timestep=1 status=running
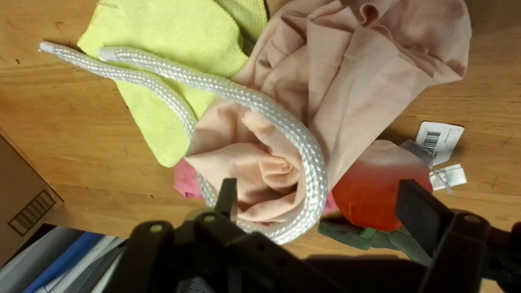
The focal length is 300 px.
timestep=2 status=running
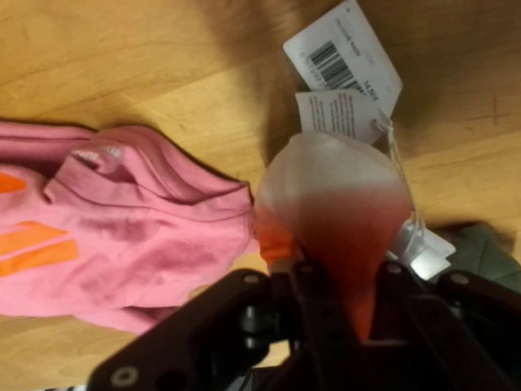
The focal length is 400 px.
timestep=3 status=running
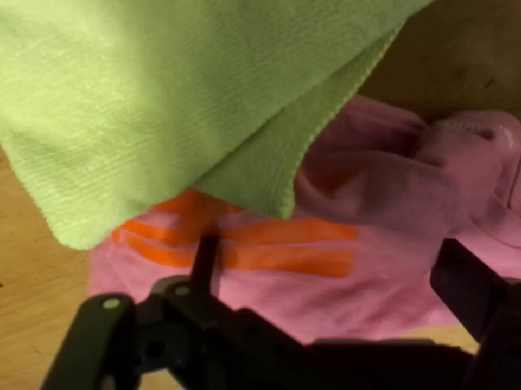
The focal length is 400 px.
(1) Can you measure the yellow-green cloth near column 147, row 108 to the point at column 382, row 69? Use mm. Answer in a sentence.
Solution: A straight line from the yellow-green cloth near column 147, row 108 to the point at column 382, row 69 would be 86 millimetres long.
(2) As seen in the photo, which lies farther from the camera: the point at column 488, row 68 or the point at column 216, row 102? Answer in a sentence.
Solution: Measured from the camera, the farther of the point at column 488, row 68 and the point at column 216, row 102 is the point at column 488, row 68.
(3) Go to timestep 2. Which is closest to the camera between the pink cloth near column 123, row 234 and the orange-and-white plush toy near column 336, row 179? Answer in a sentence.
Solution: Of the pink cloth near column 123, row 234 and the orange-and-white plush toy near column 336, row 179, the camera is closer to the orange-and-white plush toy.
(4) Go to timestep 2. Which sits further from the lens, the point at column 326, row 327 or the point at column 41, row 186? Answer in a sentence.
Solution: Of the point at column 41, row 186 and the point at column 326, row 327, the one farther from the camera is the point at column 41, row 186.
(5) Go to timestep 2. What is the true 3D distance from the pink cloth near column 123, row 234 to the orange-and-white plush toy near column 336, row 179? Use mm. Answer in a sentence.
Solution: The actual distance between the pink cloth near column 123, row 234 and the orange-and-white plush toy near column 336, row 179 is close to 116 millimetres.
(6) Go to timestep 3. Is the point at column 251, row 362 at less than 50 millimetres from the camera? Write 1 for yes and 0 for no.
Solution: 0
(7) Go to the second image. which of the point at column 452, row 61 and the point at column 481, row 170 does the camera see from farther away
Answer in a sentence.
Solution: In terms of distance to the camera, between the point at column 452, row 61 and the point at column 481, row 170 the larger belongs to the point at column 481, row 170.
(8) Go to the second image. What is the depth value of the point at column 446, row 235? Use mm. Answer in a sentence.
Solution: The z-distance from the camera to the point at column 446, row 235 is 238 millimetres.
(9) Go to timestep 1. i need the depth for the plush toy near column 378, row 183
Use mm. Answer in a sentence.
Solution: The plush toy near column 378, row 183 has a depth from the camera of 240 millimetres.
